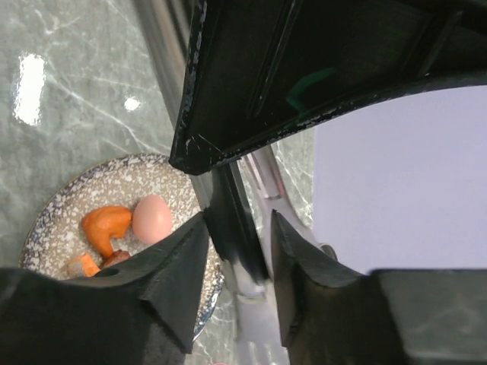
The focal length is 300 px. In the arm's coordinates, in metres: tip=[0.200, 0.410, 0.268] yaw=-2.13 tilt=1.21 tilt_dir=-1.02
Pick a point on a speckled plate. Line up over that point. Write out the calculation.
Speckled plate: at (119, 182)
Going straight down, the gripper lands at: (66, 216)
Error right in the image ≈ 0.056 m
Error up in the image ≈ 0.041 m
Image right, in the arm's axes = (cos(yaw), sin(yaw)) = (cos(-2.13), sin(-2.13)) = (-0.531, -0.848)
Image up, in the arm's axes = (-sin(yaw), cos(yaw)) = (0.848, -0.531)
Move = error right × image right + error up × image up = 0.056 × (-0.531, -0.848) + 0.041 × (0.848, -0.531) = (0.005, -0.069) m
Goal = tip + move = (0.200, 0.410) + (0.005, -0.069) = (0.205, 0.341) m
Distance to move = √(0.005² + (-0.069)²) = 0.069 m
Lined up before moving (within 0.02 m)? 0.069 ≥ 0.02, so no
